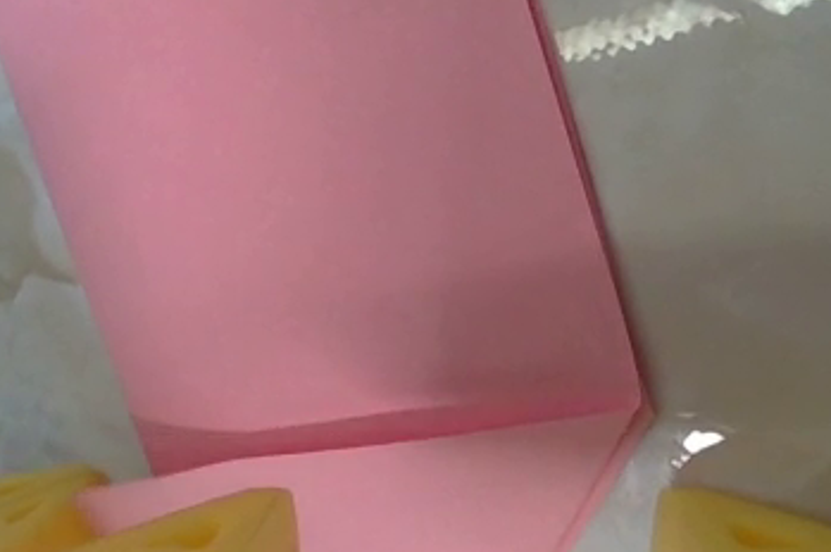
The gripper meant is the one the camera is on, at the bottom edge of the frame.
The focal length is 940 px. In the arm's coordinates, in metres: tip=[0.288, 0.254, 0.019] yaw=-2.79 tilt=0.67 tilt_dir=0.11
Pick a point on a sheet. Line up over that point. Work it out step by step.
Sheet: pixel (284, 53)
Going straight down, the gripper lands at: (538, 480)
Error right in the image: about -0.035 m
Error up in the image: about 0.044 m
Image right, in the arm's axes = (cos(yaw), sin(yaw)) = (cos(-2.79), sin(-2.79)) = (-0.939, -0.344)
Image up, in the arm's axes = (-sin(yaw), cos(yaw)) = (0.344, -0.939)
Move = error right * image right + error up * image up = -0.035 * (-0.939, -0.344) + 0.044 * (0.344, -0.939) = (0.048, -0.029) m
Goal = tip + move = (0.288, 0.254) + (0.048, -0.029) = (0.336, 0.225) m
Distance to move = sqrt(0.048^2 + (-0.029)^2) = 0.056 m
Already lined up (within 0.02 m)? 0.056 >= 0.02, so no
